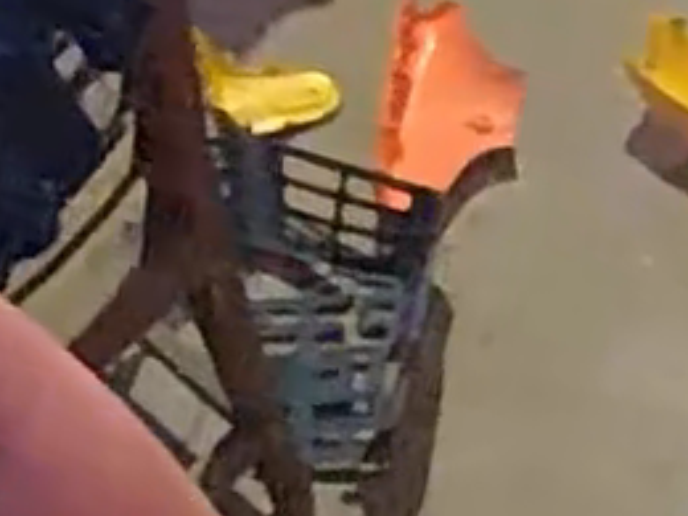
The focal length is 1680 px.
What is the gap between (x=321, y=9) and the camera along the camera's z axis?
78.16 inches

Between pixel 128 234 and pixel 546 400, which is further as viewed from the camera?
pixel 546 400

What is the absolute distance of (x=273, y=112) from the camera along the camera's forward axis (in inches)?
76.63

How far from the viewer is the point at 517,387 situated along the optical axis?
1.694 meters

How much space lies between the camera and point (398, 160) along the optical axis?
191.4 cm

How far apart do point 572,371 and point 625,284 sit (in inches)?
5.27

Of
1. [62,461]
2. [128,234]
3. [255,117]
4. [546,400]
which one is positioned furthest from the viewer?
[255,117]

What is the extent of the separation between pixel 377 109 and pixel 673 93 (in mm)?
338

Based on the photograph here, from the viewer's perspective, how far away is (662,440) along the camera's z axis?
1647mm

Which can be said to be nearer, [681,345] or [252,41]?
[681,345]

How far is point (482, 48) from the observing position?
195.5 cm

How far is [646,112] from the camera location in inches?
74.13

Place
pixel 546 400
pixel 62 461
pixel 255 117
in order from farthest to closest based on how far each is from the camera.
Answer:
pixel 255 117
pixel 546 400
pixel 62 461

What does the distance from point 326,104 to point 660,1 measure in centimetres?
41.2

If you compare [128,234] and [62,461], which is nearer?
[62,461]

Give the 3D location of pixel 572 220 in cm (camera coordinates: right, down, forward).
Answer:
(25.2, -4.1, 183.9)

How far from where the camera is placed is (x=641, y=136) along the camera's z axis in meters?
1.879

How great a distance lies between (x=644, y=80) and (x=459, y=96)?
0.213 meters

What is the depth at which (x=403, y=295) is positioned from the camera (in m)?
1.796

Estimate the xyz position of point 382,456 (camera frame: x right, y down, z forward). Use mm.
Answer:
(38, 199, 1683)

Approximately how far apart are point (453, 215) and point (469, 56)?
0.227 m

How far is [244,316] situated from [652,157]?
1.596 feet

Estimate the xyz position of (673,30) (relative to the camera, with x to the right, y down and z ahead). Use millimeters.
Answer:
(381, -264, 1936)
